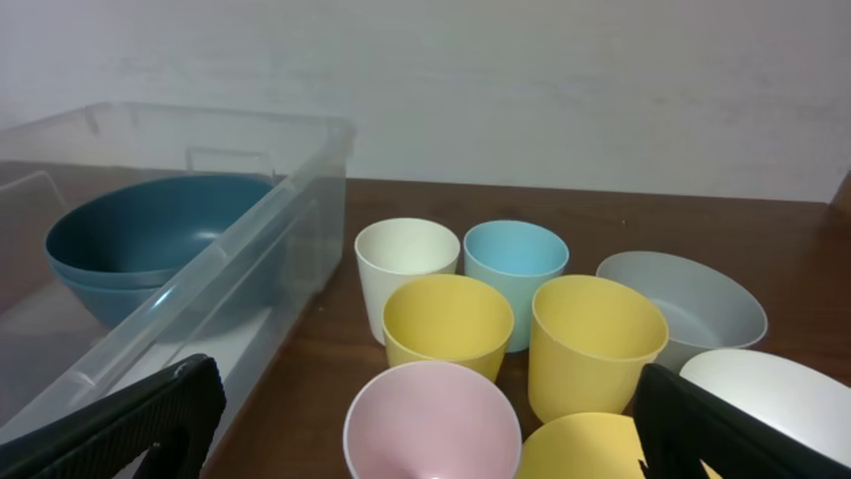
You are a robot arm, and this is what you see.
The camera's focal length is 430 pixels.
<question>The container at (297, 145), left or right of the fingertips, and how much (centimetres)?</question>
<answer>I'd say 12.1 centimetres left.</answer>
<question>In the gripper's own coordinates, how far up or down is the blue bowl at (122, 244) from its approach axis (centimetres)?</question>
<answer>Move the gripper 8.3 centimetres down.</answer>
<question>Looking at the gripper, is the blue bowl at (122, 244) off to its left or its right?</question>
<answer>For the blue bowl at (122, 244), it's left.</answer>
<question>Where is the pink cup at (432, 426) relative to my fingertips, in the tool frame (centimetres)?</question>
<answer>Shift 0.5 centimetres right, 11.6 centimetres down and 9.6 centimetres forward.</answer>
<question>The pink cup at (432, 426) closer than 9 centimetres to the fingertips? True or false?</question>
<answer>False</answer>
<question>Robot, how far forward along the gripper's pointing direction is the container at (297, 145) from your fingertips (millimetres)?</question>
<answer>Something like 337 millimetres.</answer>
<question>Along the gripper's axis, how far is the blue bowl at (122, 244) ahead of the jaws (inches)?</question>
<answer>The blue bowl at (122, 244) is 9.9 inches ahead.</answer>
